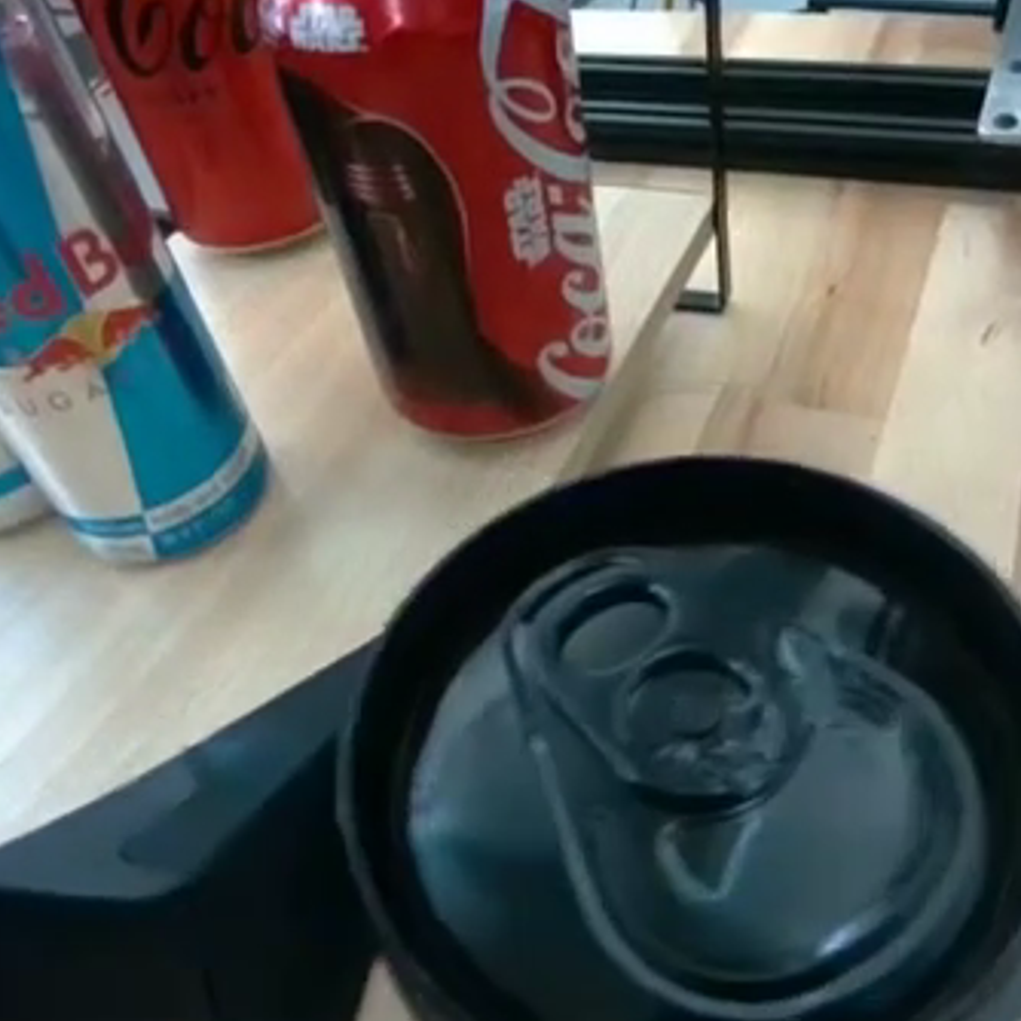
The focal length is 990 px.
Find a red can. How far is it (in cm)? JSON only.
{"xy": [417, 29], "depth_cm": 18.7}
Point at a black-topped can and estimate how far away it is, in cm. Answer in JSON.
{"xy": [710, 784], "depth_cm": 7.8}
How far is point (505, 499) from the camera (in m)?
0.251
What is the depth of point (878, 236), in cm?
39.4
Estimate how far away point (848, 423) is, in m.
0.320
